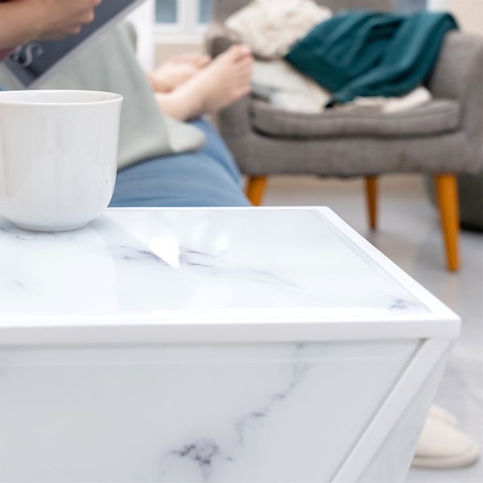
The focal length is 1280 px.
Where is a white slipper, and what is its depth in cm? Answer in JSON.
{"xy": [444, 446], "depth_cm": 241.9}
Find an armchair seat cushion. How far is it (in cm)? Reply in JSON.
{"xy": [356, 121], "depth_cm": 351.6}
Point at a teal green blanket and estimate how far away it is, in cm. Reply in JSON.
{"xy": [372, 52], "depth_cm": 390.3}
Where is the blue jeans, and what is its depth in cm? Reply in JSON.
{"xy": [183, 177], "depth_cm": 238.9}
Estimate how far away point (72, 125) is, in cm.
176.3
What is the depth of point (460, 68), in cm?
363.1
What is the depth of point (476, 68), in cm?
359.2
